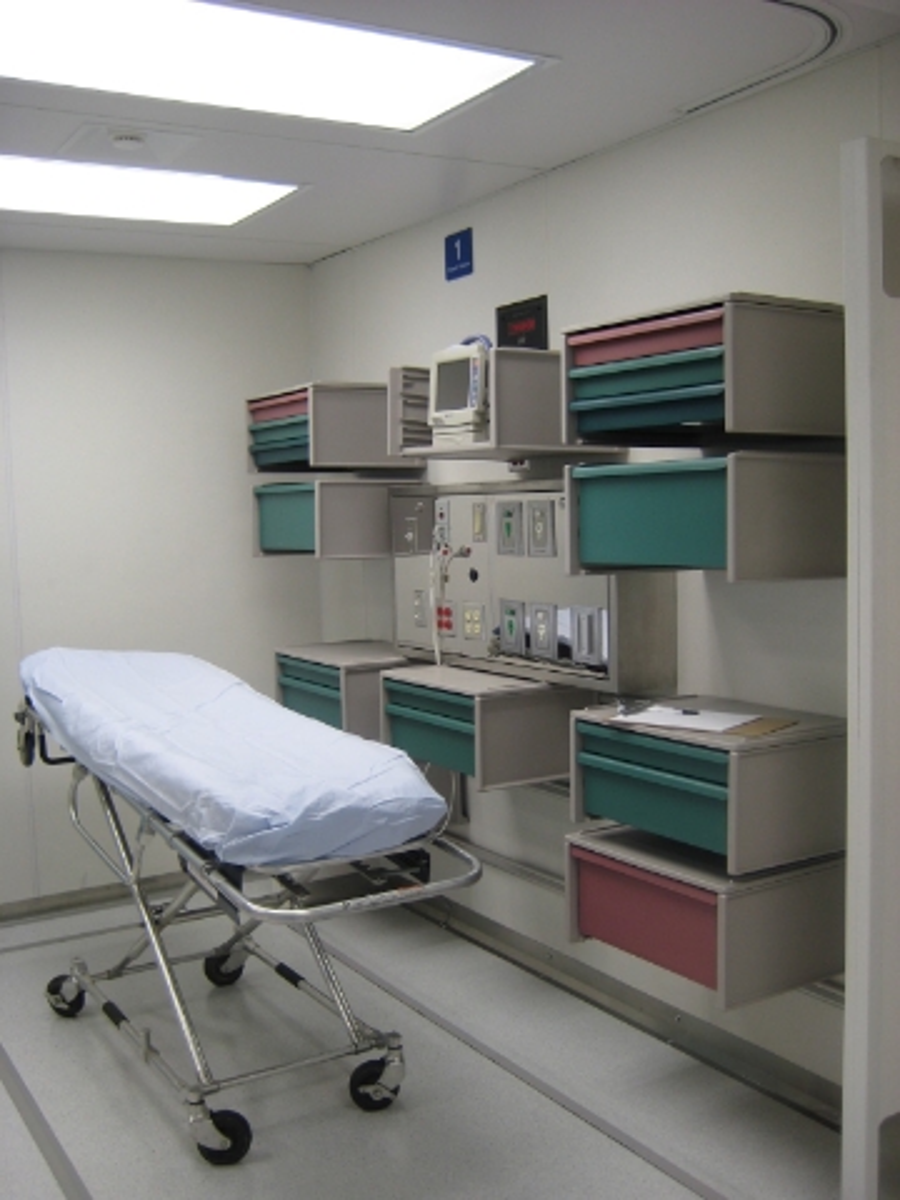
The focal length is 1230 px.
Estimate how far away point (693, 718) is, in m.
3.076
